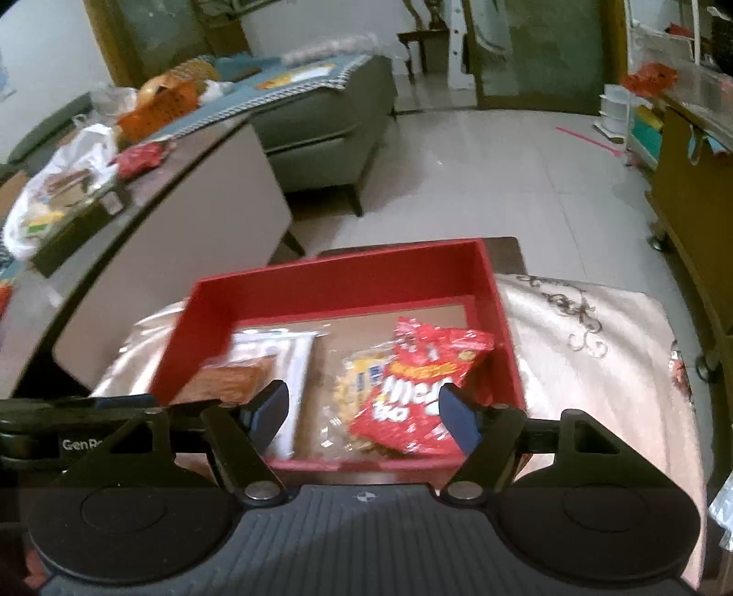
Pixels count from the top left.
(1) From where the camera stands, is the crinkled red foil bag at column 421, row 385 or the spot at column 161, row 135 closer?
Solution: crinkled red foil bag at column 421, row 385
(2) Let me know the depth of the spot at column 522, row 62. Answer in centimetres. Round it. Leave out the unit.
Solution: 121
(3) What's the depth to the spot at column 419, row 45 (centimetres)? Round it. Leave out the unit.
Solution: 201
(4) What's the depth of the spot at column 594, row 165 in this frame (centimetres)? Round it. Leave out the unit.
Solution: 91
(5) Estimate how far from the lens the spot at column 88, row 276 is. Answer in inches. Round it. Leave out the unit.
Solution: 13
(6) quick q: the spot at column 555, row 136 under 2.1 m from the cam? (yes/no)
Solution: Yes
